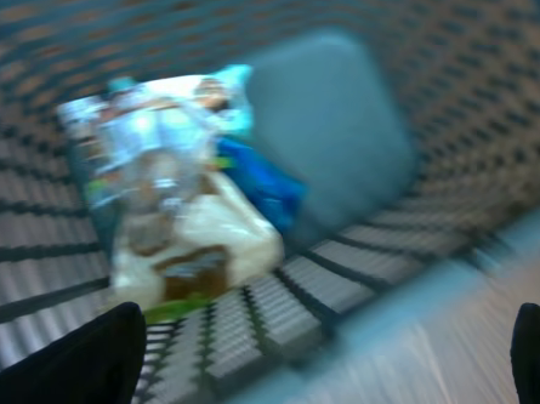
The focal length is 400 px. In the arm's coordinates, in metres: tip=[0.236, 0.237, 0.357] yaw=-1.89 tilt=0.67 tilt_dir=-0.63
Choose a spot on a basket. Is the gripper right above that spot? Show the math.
Basket: pixel (455, 98)
Where the gripper would land: (248, 275)
Error right in the image ≈ 0.192 m
Error up in the image ≈ 0.174 m
Image right, in the arm's axes = (cos(yaw), sin(yaw)) = (cos(-1.89), sin(-1.89)) = (-0.314, -0.949)
Image up, in the arm's axes = (-sin(yaw), cos(yaw)) = (0.949, -0.314)
Move = error right × image right + error up × image up = 0.192 × (-0.314, -0.949) + 0.174 × (0.949, -0.314) = (0.105, -0.237) m
New position = tip + move = (0.236, 0.237) + (0.105, -0.237) = (0.341, 0.000) m
Distance to move = √(0.105² + (-0.237)²) = 0.259 m
Lined up (within 0.02 m)? 0.259 ≥ 0.02, so no
